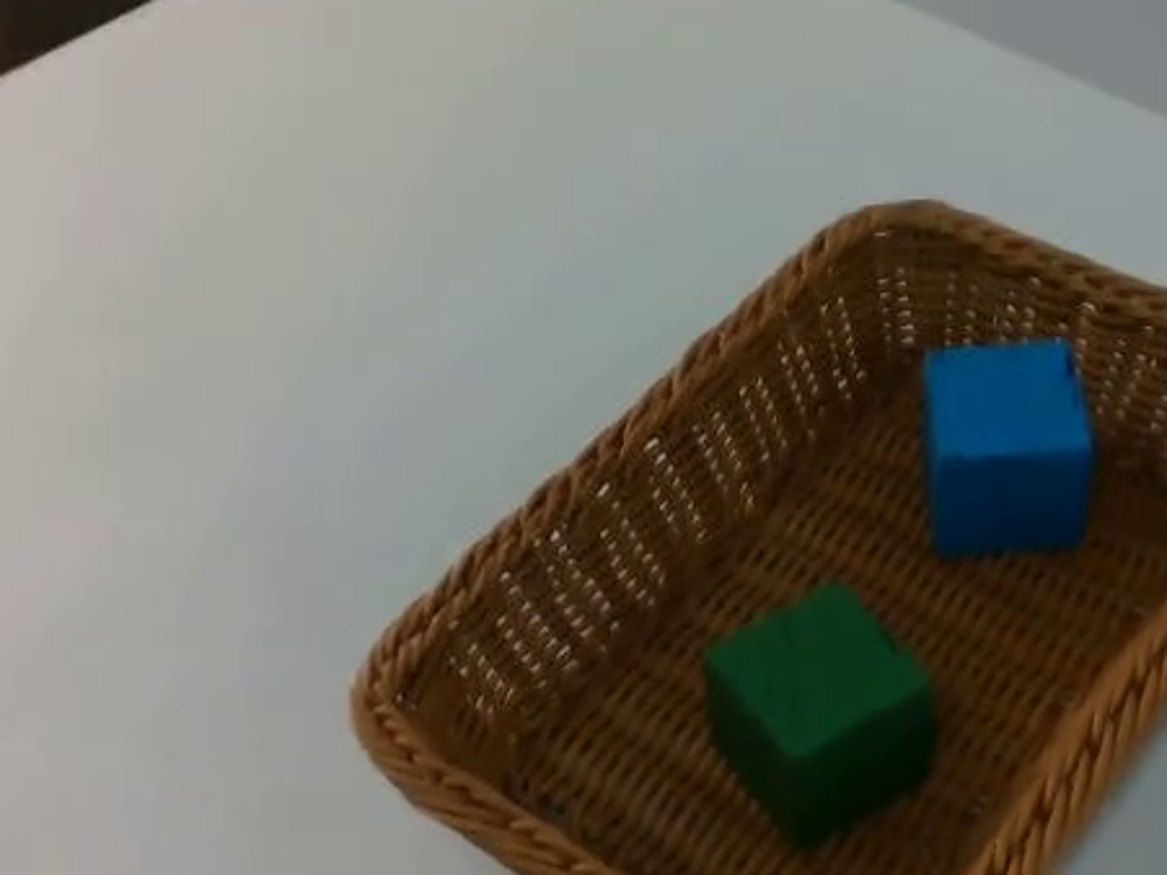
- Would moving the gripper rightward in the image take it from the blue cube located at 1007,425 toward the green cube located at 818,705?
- No.
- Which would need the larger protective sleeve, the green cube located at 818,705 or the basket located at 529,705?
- The basket.
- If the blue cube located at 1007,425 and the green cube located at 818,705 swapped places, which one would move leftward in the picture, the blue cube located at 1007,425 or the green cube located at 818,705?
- The blue cube.
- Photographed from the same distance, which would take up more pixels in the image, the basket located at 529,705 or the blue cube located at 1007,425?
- The basket.
